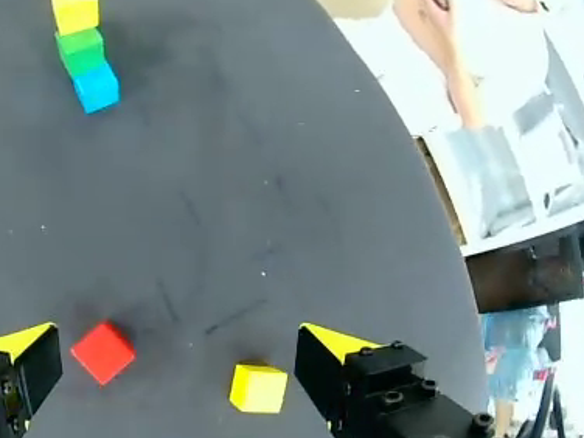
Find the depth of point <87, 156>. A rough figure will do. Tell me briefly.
Depth: 21 centimetres.

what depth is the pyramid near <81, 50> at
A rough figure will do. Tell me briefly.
Approximately 17 centimetres.

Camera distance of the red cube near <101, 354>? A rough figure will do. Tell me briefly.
It's about 16 centimetres away.

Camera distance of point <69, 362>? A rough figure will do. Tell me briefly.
17 centimetres from the camera.

